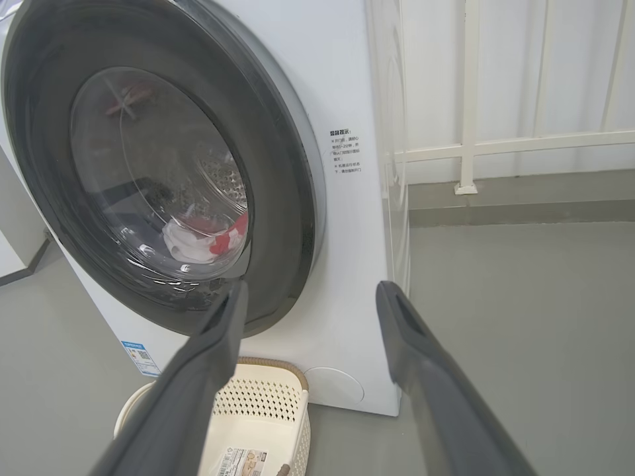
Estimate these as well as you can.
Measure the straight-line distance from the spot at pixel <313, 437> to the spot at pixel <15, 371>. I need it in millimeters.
877 millimeters

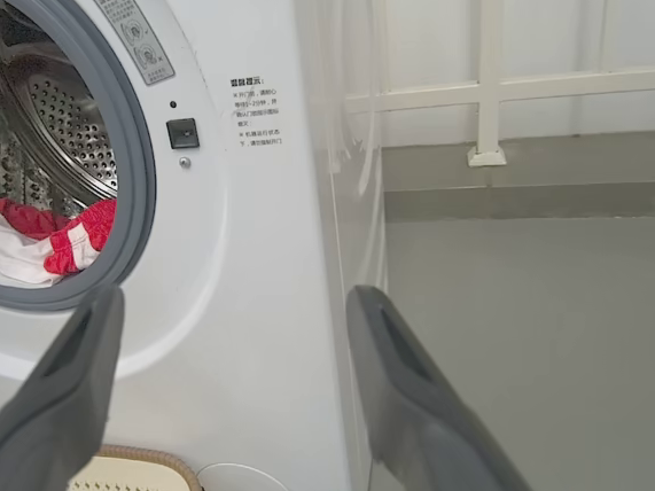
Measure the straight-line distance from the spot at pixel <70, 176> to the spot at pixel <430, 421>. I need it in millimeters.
782 millimeters

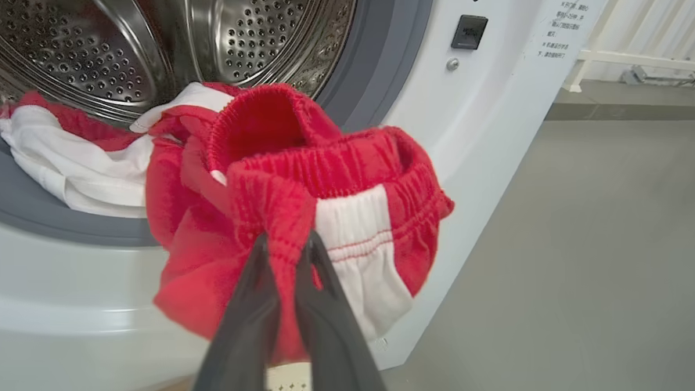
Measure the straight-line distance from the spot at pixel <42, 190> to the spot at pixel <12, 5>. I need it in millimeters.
288 millimeters

